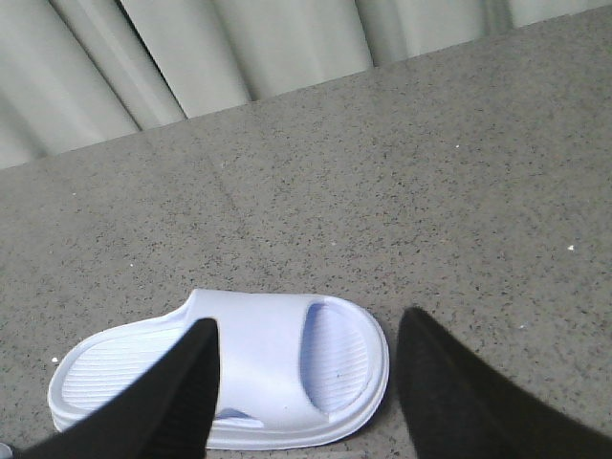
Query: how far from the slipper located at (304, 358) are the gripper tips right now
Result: 17.2cm
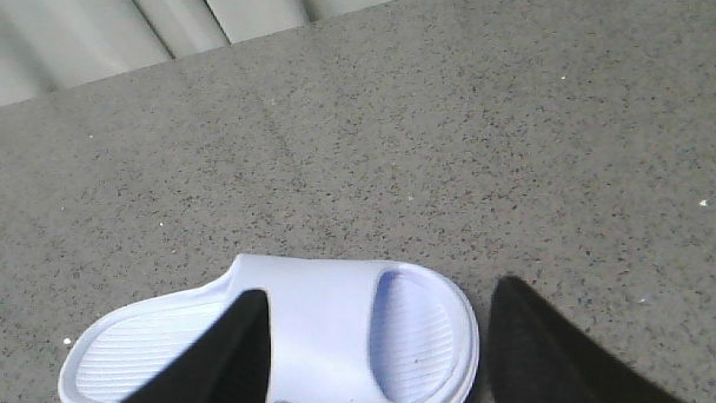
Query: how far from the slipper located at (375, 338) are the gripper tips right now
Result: 17.2cm
